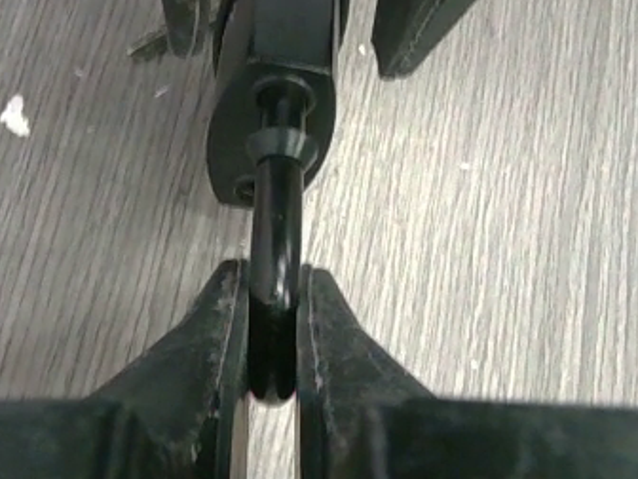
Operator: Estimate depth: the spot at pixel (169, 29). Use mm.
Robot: I'd estimate 125 millimetres.
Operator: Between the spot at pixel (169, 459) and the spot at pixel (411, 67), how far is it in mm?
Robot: That's roughly 105 millimetres.
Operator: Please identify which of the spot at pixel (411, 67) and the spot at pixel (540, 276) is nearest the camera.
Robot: It looks like the spot at pixel (411, 67) is nearer.
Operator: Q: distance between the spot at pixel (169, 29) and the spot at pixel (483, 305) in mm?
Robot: My estimate is 123 millimetres.
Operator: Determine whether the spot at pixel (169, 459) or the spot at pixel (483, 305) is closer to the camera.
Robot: The spot at pixel (169, 459) is closer to the camera.
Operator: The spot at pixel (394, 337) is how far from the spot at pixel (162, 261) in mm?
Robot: roughly 64 millimetres
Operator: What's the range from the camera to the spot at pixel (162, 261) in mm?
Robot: I'd say 187 millimetres.
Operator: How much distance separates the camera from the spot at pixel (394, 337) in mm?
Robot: It's roughly 201 millimetres from the lens.
